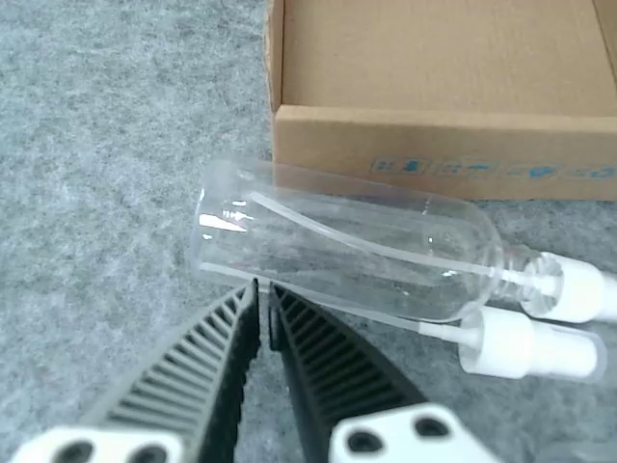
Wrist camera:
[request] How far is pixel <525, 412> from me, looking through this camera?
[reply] ~150mm
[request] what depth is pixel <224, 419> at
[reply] ~87mm
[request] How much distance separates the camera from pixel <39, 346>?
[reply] ~149mm
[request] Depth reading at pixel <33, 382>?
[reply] ~145mm
